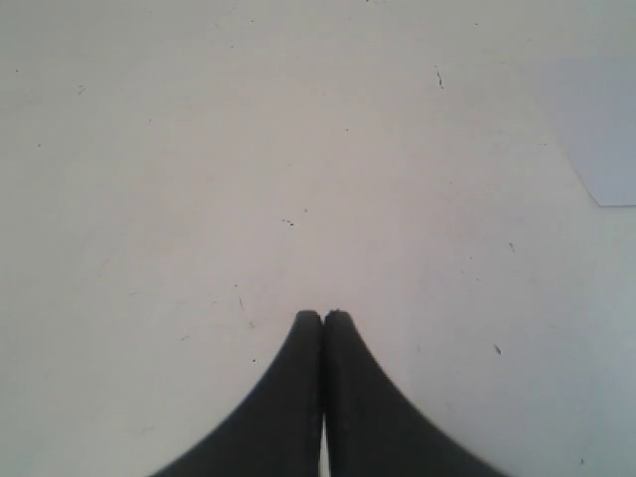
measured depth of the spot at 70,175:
14 in
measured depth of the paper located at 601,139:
15 in
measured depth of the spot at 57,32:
21 in
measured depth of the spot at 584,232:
12 in
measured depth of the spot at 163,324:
10 in
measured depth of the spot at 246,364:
10 in
